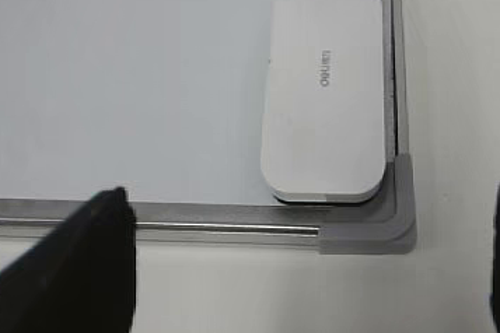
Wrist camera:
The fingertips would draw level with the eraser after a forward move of 22.0 centimetres.
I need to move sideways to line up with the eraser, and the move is 1.0 centimetres to the right.
